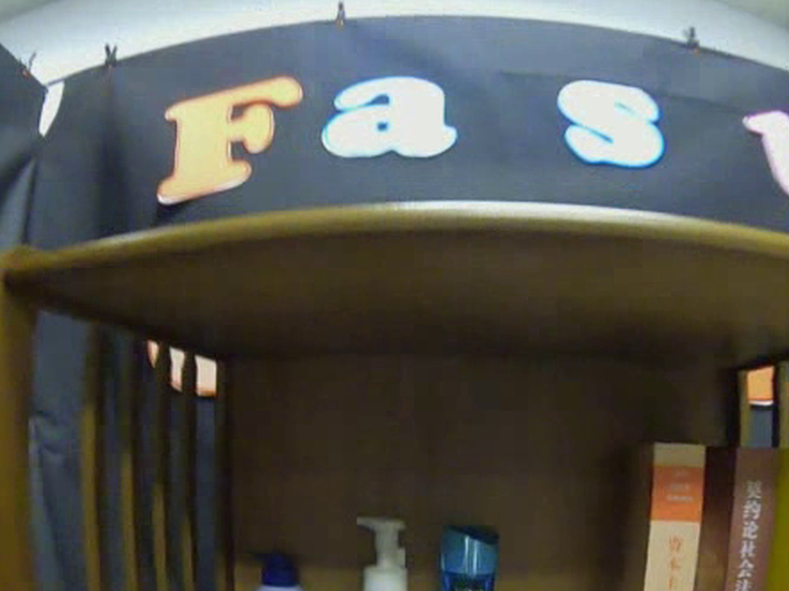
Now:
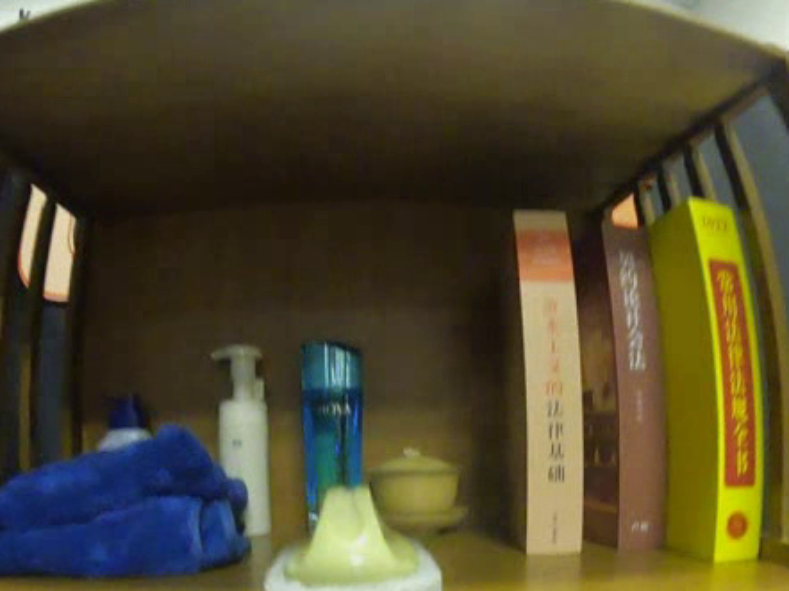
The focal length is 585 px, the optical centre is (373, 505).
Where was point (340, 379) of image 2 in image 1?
[476, 564]
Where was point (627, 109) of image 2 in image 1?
[785, 321]
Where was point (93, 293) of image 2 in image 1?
[236, 436]
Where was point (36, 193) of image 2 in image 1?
[174, 357]
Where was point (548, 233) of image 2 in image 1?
[685, 468]
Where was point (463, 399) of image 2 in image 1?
[585, 564]
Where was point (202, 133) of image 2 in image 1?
[349, 319]
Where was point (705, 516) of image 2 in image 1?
out of view
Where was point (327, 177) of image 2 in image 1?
[472, 345]
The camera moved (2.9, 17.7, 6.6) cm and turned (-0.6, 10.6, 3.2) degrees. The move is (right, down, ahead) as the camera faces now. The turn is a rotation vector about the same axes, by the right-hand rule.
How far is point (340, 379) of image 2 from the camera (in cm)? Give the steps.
Same point in image 1: (476, 564)
Lens distortion: too large to triangulate
Estimated depth ≈ 48.3 cm
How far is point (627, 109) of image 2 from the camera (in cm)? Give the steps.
Same point in image 1: (785, 321)
Lens distortion: too large to triangulate
Estimated depth ≈ 32.2 cm
